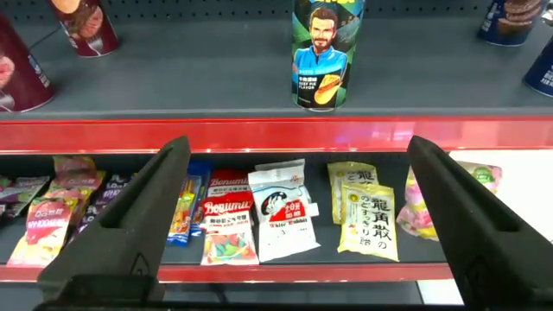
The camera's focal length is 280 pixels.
Input: Depth check: which is nearer the camera, the surface at (455,100) or the patterned can at (324,52)?
Output: The patterned can at (324,52)
Input: Depth check: which is nearer the camera, the surface at (311,270) or the surface at (327,180)?
Output: The surface at (311,270)
Input: Depth check: which is nearer the camera, the surface at (225,109) or the surface at (39,221)?
Output: The surface at (225,109)
Input: Checking: how far is the surface at (311,270) from the patterned can at (324,52) in millimeters?
Output: 512 millimeters
Input: distance the surface at (170,263) and the surface at (39,221)
Use millimeters.
Output: 356 millimeters
